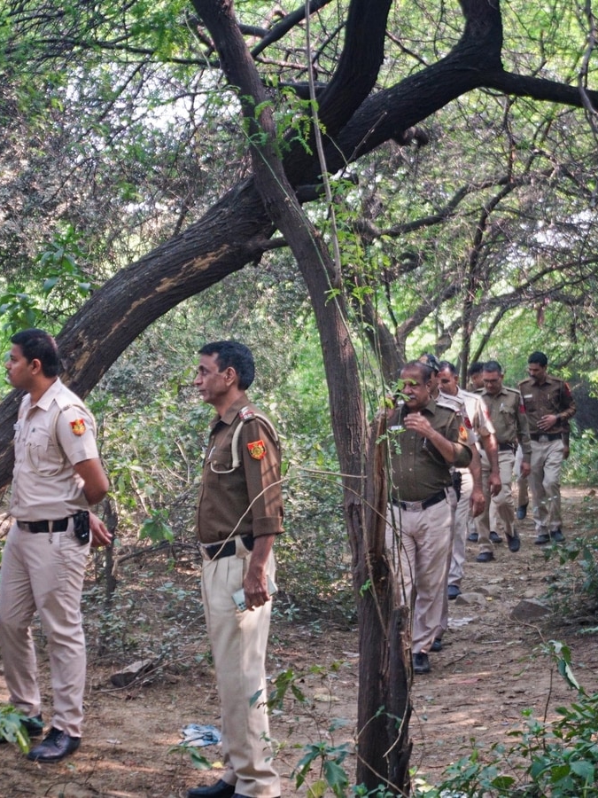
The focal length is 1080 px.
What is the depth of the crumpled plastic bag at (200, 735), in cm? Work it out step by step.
Opposite edges: (181, 734), (221, 737)
Real size ~ 20.8 cm
Apparent size = sqrt((221 - 181)**2 + (737 - 734)**2) = 40 px
Depth = focal length * real size / apparent size = 1080 * 20.8 / 40 = 561.6 cm
